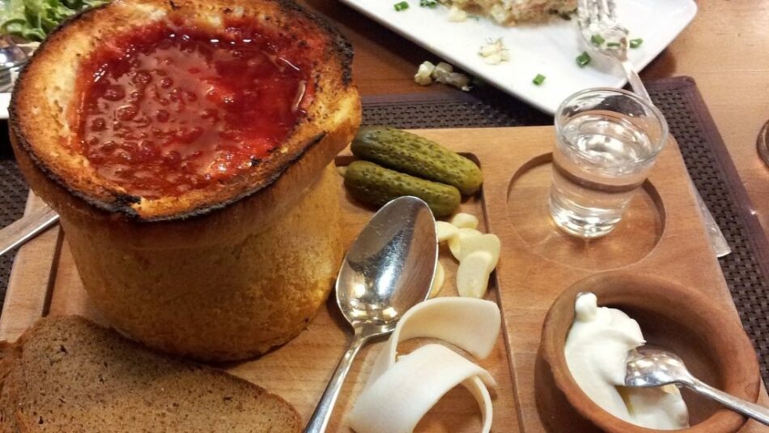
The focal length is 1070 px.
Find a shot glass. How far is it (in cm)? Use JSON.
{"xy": [602, 157], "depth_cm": 48.6}
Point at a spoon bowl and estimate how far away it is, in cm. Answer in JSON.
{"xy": [389, 265], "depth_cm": 45.7}
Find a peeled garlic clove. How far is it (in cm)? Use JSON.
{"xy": [474, 274], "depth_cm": 45.4}
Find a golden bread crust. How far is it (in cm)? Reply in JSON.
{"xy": [220, 281], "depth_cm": 40.9}
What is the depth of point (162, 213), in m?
0.375
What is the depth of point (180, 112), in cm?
41.0
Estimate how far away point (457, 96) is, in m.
0.585
